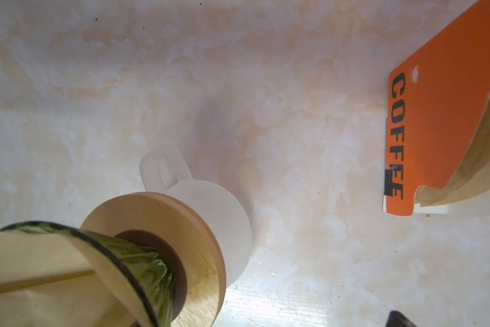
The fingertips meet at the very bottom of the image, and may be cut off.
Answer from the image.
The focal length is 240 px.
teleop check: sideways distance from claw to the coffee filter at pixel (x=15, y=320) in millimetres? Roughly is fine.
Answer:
left 110
